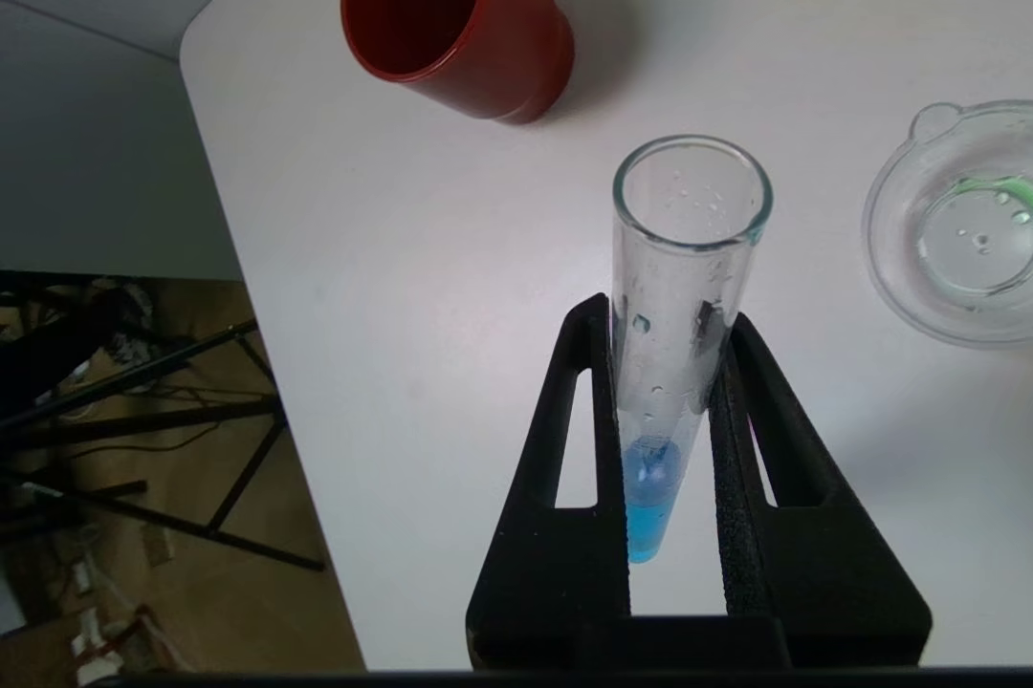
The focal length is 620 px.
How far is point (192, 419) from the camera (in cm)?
131.9
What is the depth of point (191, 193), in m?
0.690
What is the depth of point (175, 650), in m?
1.794
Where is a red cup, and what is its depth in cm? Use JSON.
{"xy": [478, 53], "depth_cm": 26.3}
